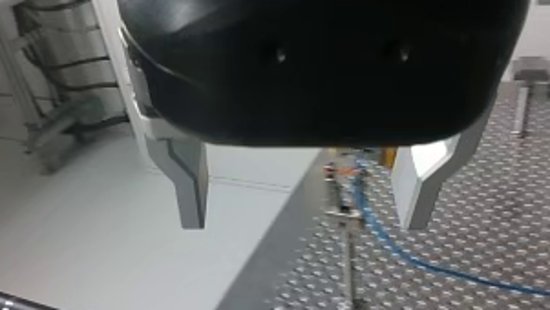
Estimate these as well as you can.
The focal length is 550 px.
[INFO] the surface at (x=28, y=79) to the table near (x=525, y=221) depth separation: 1.55 m
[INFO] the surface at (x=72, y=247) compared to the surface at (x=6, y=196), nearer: the surface at (x=72, y=247)
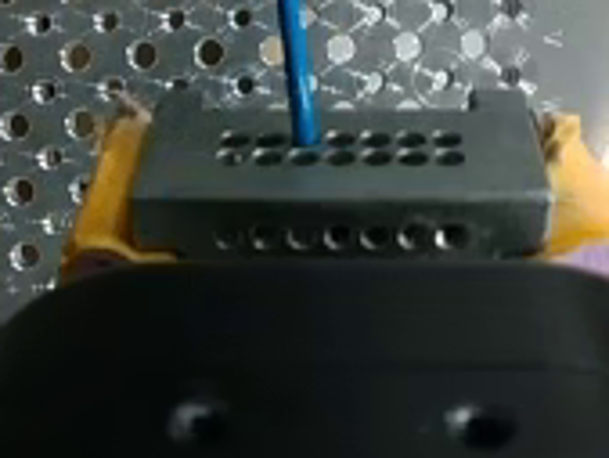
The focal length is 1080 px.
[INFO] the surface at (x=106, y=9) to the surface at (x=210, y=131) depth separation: 0.20 m
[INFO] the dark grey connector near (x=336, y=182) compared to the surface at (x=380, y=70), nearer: the dark grey connector near (x=336, y=182)
